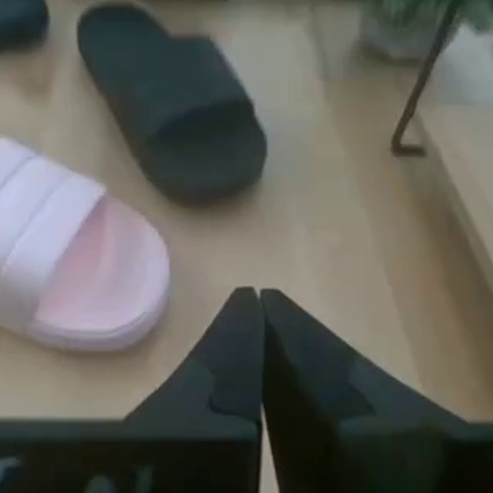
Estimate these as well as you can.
How much jaw opening does the black slide seen at <165, 78> require? In cm, please. No need to be exact. Answer in JSON.
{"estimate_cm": 9}

Estimate depth: the black slide seen at <165, 78>. In cm, please. No need to be exact. Answer in JSON.
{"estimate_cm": 36}

